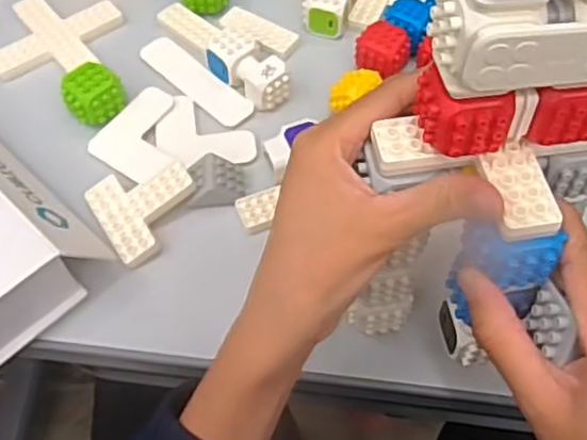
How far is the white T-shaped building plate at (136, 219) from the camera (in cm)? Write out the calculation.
Edges: (104, 232), (192, 179)
Actual size: about 6.6 cm
Size in the image = sqrt((192 - 104)^2 + (232 - 179)^2) = 103 px
Focal length: about 700 px
Distance from the camera = focal length * actual size / size in the image = 700 * 6.6 / 103 = 44.9 cm
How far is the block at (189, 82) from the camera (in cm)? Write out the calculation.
Edges: (147, 44), (245, 119)
Actual size: about 9.4 cm
Size in the image = sqrt((245 - 147)^2 + (119 - 44)^2) = 123 px
Distance from the camera = focal length * actual size / size in the image = 700 * 9.4 / 123 = 53.5 cm
